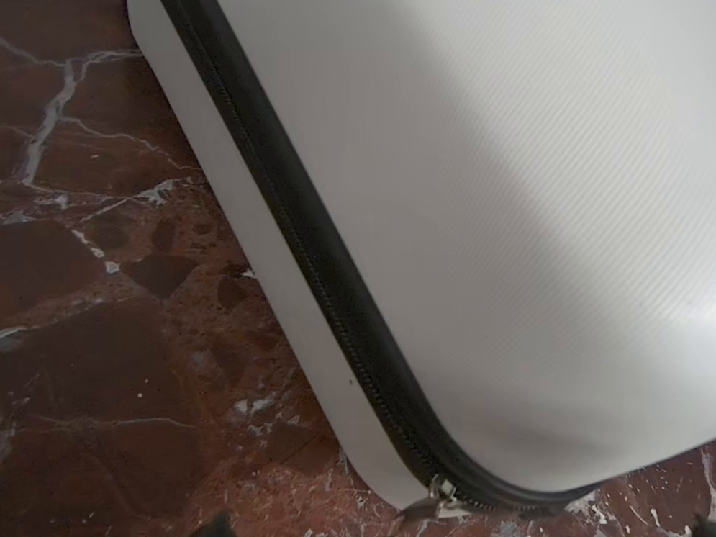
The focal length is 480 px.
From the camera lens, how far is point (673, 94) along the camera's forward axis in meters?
0.096

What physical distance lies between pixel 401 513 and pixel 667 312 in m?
0.199

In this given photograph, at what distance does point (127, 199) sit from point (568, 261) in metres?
0.253

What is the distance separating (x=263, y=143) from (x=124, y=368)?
5.35 inches

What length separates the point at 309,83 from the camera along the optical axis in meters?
0.142

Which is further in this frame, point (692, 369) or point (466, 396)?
point (466, 396)

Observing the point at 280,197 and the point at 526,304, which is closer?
the point at 526,304

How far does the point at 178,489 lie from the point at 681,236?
221 millimetres

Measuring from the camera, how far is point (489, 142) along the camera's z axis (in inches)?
3.95

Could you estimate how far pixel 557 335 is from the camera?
0.321 ft

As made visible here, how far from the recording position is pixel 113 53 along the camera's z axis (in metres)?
0.327

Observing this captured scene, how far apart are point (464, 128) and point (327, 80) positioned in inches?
1.89

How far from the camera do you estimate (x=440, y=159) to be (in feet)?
0.361

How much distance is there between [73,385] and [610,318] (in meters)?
0.228

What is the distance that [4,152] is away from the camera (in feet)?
0.917

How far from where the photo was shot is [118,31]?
0.336 meters

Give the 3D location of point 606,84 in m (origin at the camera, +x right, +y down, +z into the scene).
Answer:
(0.053, -0.037, 0.096)

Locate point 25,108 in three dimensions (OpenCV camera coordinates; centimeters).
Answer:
(-16.6, -7.7, 29.4)

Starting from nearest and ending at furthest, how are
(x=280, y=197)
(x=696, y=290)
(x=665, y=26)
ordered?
(x=696, y=290) < (x=665, y=26) < (x=280, y=197)

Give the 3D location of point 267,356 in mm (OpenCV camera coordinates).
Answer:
(-43, 43, 266)

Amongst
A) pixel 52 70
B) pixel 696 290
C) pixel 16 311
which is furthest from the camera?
pixel 52 70

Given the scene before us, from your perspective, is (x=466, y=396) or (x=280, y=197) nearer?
(x=466, y=396)

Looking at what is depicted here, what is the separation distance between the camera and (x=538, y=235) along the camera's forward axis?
0.096 meters
